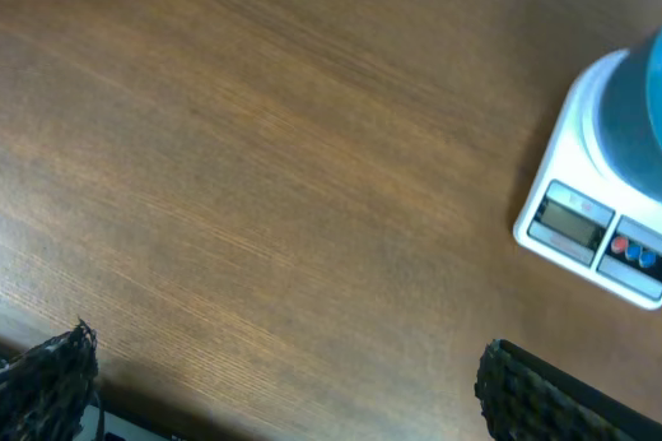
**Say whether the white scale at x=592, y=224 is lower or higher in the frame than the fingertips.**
higher

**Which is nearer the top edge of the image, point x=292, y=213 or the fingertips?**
point x=292, y=213

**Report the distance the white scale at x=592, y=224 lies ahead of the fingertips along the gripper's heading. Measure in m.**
0.250

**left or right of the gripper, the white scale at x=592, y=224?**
right

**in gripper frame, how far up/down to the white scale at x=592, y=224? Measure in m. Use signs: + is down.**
0.097

